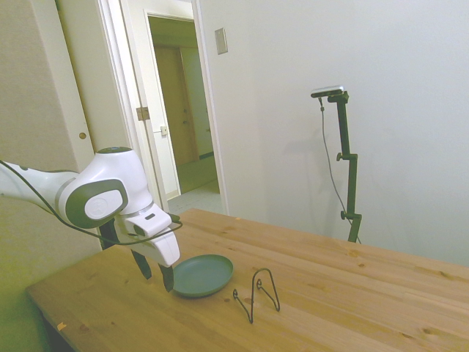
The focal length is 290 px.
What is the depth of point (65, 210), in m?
0.502
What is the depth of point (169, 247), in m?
0.597
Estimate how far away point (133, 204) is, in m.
0.589
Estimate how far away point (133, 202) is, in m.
0.589
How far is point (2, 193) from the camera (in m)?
0.503
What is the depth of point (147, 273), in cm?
72.9
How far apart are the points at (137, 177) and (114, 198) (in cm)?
6.8
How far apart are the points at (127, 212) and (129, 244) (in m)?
0.136
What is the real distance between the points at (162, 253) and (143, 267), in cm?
16.9
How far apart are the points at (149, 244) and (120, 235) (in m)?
0.122
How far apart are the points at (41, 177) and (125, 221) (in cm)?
17.8
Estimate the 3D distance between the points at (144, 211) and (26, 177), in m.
0.222
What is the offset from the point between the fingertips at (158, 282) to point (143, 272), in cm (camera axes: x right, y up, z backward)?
-4.0, 2.2, -1.0
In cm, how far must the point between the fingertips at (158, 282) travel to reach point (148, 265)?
5.2
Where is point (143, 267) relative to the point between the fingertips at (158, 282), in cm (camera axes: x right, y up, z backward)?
-3.9, 3.5, -0.9
